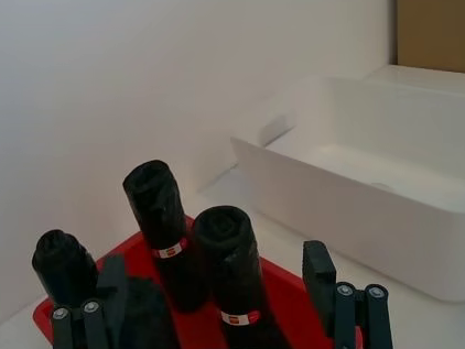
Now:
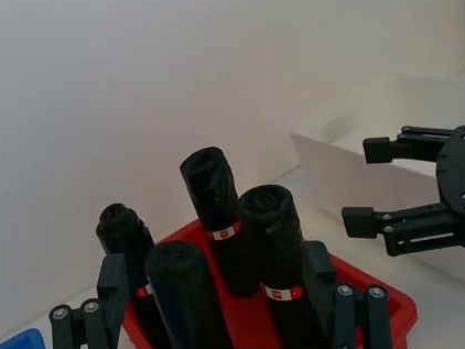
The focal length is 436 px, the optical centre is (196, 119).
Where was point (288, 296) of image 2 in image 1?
[245, 321]
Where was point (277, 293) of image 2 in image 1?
[234, 318]
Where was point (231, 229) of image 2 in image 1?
[178, 246]
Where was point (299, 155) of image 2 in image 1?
[239, 160]
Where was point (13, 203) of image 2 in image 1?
out of view
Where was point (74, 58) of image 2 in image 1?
out of view
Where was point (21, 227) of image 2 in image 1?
out of view
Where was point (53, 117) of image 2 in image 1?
out of view
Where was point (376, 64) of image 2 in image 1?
[305, 62]
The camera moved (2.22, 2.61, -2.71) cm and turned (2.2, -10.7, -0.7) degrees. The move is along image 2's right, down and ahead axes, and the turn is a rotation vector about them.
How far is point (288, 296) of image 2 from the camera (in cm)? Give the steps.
Same point in image 1: (245, 321)
Lens distortion: small
Corrected for the turn = (245, 321) rotated by (-2.2, 10.7, 0.7) degrees = (329, 351)
Shift in y = 351 − 296 = 55 px
Pixels from centre = 351 − 119 = 232 px
Depth = (focal length × move down − pixels from centre × move ahead) ÷ shift = (436 × 2.61 − 232 × (-2.71)) ÷ 55 = (1137.96 − (-628.72)) ÷ 55 = 1766.68 ÷ 55 = 32.1 cm
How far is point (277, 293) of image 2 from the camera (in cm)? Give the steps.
Same point in image 1: (234, 318)
Lens distortion: small
Corrected for the turn = (234, 318) rotated by (-2.2, 10.7, 0.7) degrees = (317, 347)
Shift in y = 347 − 293 = 54 px
Pixels from centre = 347 − 119 = 228 px
Depth = (focal length × move down − pixels from centre × move ahead) ÷ shift = (436 × 2.61 − 228 × (-2.71)) ÷ 54 = (1137.96 − (-617.88)) ÷ 54 = 1755.84 ÷ 54 = 32.5 cm
